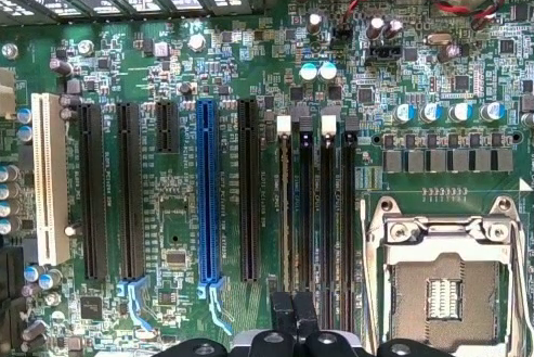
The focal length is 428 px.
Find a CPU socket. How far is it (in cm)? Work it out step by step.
Position in the image: (442, 293)
Opposite edges: (366, 286), (524, 286)
Span in pixels = 524 - 366 = 158 px
Physical span ≈ 7.5 cm
Distance = focal length * physical span / span in pixels = 428 * 7.5 / 158 = 20.3 cm
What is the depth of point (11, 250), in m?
0.218
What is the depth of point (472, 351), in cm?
20.7
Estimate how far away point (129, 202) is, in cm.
21.5
